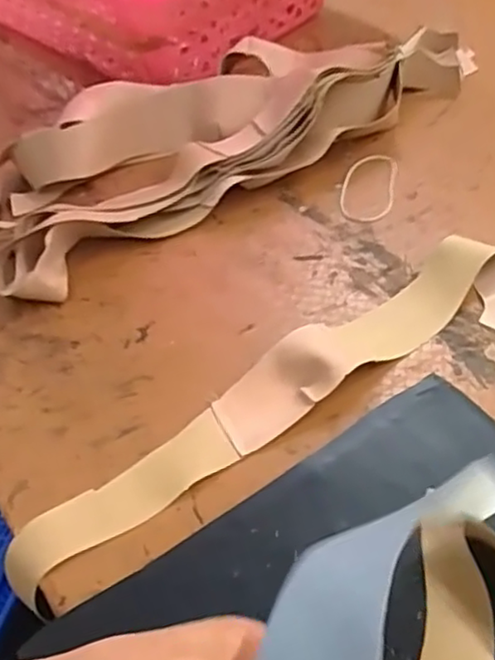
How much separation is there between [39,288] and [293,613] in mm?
373

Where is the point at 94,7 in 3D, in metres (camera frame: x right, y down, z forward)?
(-0.130, -0.280, 0.678)

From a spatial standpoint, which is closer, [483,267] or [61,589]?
[61,589]

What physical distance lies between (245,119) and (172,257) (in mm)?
171

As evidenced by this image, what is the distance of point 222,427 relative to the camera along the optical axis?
454 millimetres

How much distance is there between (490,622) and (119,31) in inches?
23.48

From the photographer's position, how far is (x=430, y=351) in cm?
47.3

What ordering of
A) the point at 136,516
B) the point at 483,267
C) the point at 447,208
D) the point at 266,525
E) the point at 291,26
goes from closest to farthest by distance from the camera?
1. the point at 266,525
2. the point at 136,516
3. the point at 483,267
4. the point at 447,208
5. the point at 291,26

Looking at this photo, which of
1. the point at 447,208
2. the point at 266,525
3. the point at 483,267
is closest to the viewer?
the point at 266,525

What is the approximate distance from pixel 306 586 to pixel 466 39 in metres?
0.70

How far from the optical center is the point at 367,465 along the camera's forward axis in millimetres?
401

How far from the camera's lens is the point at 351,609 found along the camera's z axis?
230 millimetres

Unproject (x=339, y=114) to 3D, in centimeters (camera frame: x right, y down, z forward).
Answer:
(8.7, -18.7, 62.5)

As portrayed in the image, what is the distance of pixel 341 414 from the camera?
1.479 feet

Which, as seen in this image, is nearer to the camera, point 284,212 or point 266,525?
point 266,525

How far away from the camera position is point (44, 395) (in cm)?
49.6

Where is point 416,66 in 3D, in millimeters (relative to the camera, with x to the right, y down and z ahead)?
(170, -251, 678)

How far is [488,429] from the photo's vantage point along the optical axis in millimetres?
402

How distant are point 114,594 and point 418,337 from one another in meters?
0.28

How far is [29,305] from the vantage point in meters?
0.56

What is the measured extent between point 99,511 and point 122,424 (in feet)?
0.22

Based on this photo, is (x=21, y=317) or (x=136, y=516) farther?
(x=21, y=317)

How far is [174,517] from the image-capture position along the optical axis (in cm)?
41.3
